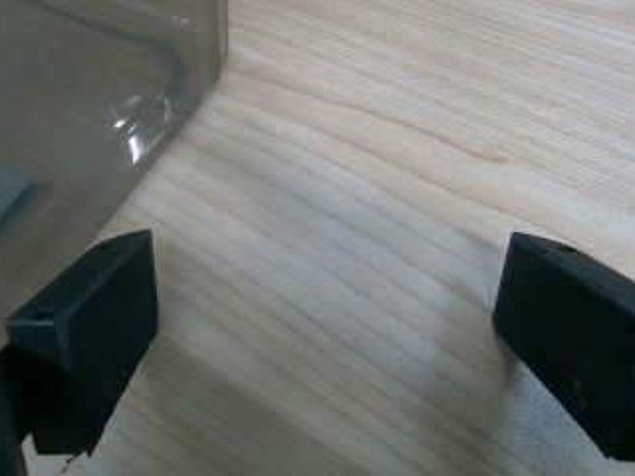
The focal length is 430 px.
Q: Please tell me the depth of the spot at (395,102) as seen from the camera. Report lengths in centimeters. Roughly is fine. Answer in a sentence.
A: The spot at (395,102) is at a depth of 13 cm.
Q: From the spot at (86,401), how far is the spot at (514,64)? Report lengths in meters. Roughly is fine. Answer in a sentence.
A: Going straight from the spot at (86,401) to the spot at (514,64) covers 0.15 m.
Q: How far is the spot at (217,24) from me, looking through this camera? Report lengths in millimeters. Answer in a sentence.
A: The distance from the camera to the spot at (217,24) is 146 mm.
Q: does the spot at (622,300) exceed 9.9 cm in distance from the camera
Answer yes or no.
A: No
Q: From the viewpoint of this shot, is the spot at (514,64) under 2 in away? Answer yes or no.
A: No
